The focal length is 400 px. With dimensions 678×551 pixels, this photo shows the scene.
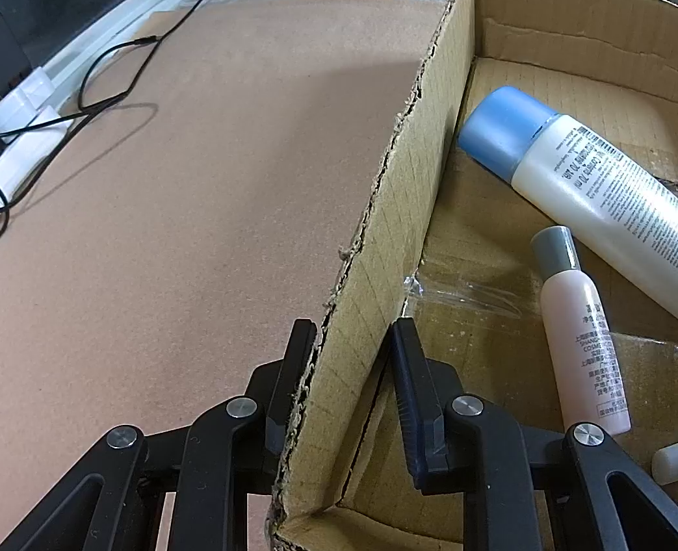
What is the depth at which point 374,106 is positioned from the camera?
203mm

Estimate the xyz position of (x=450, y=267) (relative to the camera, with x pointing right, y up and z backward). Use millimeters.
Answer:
(41, 3, -145)

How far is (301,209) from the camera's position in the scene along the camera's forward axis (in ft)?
0.576

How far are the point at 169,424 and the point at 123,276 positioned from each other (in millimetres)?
78

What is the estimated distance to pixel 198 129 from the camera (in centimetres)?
21.9

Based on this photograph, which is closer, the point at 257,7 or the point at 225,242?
the point at 225,242

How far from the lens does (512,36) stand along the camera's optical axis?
18.9 centimetres

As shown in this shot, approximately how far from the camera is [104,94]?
0.271 meters

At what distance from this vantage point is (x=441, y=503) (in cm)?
10.6

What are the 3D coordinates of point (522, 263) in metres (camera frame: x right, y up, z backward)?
(0.069, 0.003, -0.140)

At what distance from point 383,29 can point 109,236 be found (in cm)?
22.8

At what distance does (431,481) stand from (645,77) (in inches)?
9.76

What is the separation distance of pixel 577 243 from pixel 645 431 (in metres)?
0.077

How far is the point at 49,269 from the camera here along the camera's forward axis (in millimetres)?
185

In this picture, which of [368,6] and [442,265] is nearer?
[442,265]

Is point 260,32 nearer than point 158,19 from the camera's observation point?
Yes

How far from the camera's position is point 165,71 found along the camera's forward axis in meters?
0.269
